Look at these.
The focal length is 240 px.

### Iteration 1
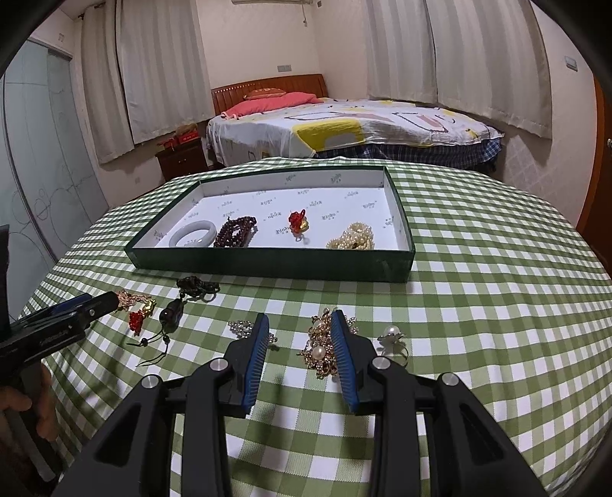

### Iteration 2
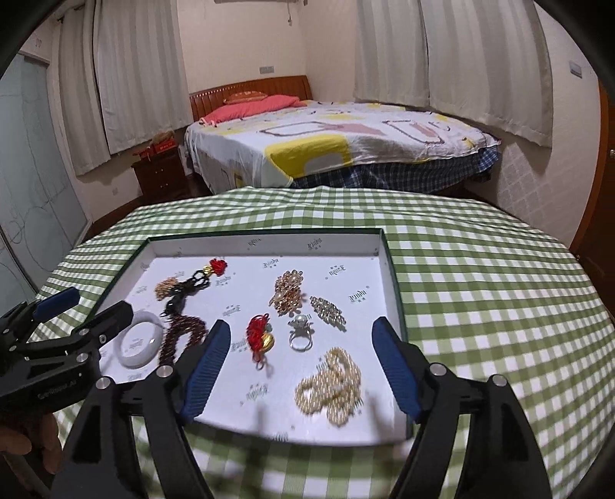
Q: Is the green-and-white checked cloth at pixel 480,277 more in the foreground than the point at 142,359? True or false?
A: False
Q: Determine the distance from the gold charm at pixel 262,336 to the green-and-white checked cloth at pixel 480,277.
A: 250 mm
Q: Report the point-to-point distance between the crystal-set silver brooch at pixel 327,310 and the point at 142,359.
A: 188 mm
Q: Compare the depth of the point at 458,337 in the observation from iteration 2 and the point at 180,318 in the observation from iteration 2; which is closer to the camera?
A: The point at 458,337 in the observation from iteration 2
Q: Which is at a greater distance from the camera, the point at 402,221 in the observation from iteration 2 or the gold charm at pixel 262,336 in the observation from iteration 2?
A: The point at 402,221 in the observation from iteration 2
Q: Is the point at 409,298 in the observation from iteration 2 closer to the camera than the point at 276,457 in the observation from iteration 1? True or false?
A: False
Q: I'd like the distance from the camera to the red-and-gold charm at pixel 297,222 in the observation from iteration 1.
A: 258 mm
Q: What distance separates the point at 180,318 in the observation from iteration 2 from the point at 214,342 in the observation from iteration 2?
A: 149 mm
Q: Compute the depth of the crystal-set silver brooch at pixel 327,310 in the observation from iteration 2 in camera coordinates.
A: 207 mm
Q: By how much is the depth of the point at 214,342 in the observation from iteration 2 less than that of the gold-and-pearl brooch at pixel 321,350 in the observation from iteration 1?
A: 50 mm
